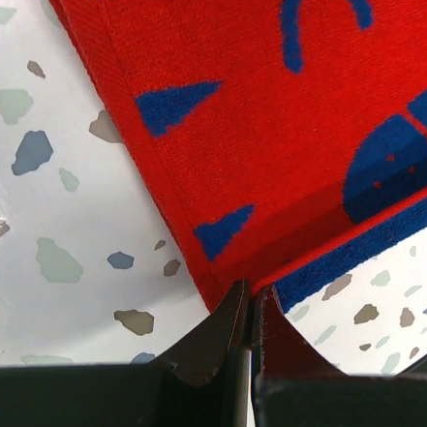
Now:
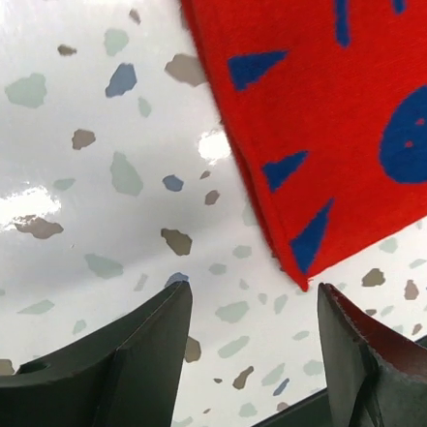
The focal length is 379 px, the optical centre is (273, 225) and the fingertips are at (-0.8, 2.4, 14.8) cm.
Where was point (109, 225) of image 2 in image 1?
[47, 320]
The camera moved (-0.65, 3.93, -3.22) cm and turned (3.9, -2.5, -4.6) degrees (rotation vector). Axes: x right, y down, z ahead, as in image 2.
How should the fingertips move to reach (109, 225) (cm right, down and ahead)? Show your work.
Same point in image 1: (47, 320)
Lens distortion: small
Without the rotation = (47, 320) rotated by (-3.9, 2.5, 4.6) degrees = (57, 327)
Parallax in y = 327 − 225 = 102 px
Pixels from centre = 327 − 225 = 102 px
Depth = (focal length × move down − pixels from centre × move ahead) / parallax = (379 × 3.93 − 102 × (-3.22)) / 102 = (1489.47 − (-328.44)) / 102 = 1817.91 / 102 = 17.8 cm
Right of the camera = (x − centre x) × depth / focal length = (109 − 273) × 17.8 / 379 = -7.7 cm
Down from the camera = (y − centre y) × depth / focal length = (225 − 225) × 17.8 / 379 = 0.0 cm
Offset = (right, down, depth) − fingertips = (-7.7, 0.0, 17.8) − (-0.8, 2.4, 14.8) = (-6.9, -2.4, 3.0) cm
Between the fingers? no
